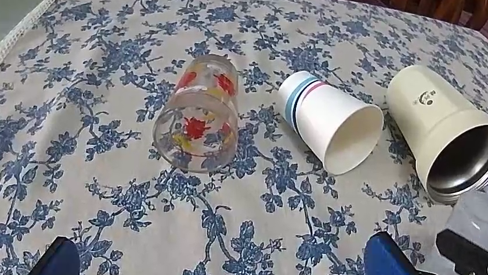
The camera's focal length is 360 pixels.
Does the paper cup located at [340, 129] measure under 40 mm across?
no

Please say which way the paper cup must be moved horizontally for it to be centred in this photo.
left

